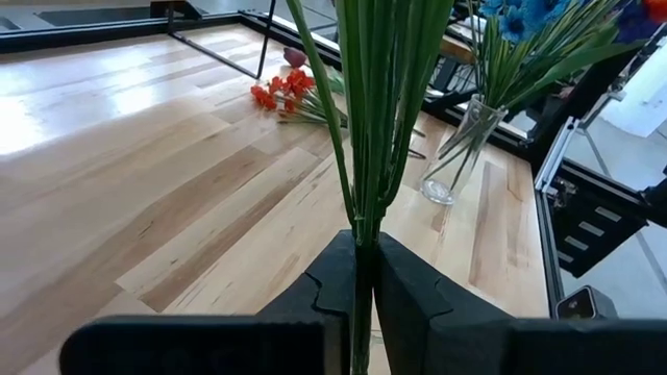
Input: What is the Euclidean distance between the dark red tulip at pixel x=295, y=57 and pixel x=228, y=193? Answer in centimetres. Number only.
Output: 41.5
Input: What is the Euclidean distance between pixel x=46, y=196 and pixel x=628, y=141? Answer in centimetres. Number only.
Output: 598.1
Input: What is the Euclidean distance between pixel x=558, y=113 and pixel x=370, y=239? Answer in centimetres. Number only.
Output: 67.4
